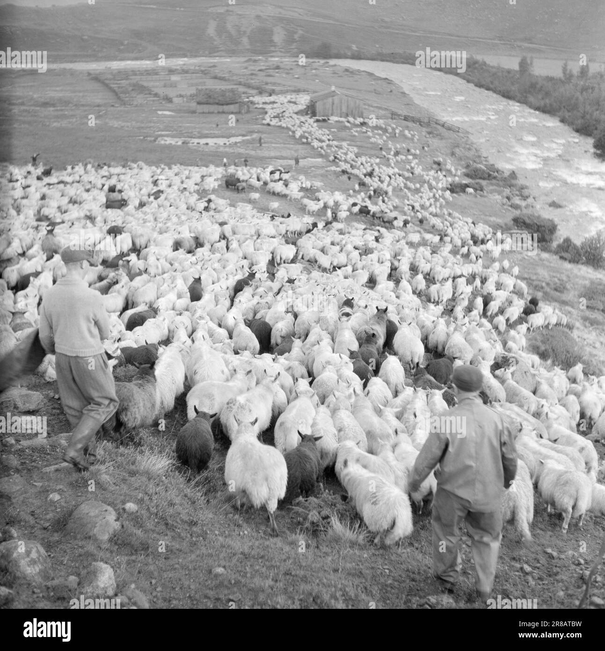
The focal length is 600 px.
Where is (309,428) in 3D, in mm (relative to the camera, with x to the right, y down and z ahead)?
(81, 1191, 6965)

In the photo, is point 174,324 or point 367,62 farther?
point 367,62

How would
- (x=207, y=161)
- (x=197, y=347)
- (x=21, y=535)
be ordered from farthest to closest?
(x=207, y=161) > (x=197, y=347) > (x=21, y=535)

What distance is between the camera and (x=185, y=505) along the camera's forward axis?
5.47m

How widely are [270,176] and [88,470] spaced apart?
19.5m

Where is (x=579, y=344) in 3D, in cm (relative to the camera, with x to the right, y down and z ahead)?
(683, 48, 1479)

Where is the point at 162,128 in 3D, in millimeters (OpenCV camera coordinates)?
(-7404, -10438, 31781)

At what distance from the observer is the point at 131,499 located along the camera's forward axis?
5141 millimetres

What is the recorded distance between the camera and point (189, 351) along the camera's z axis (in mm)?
8430

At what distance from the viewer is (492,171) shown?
33.5 metres

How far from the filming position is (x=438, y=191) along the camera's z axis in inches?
1057

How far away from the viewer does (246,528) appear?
545cm

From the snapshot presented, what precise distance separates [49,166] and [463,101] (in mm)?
29007

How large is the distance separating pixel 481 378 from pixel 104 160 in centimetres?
2525

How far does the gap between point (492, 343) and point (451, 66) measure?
126 ft

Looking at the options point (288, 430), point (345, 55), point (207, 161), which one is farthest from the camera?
point (345, 55)

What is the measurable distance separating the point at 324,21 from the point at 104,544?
40754 millimetres

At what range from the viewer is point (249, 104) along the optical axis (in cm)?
3509

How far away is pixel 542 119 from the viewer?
40.0m

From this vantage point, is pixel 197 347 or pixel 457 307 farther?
pixel 457 307

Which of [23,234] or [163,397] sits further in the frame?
[23,234]

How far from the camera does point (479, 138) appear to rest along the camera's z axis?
37844mm

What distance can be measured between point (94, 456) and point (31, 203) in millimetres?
13183
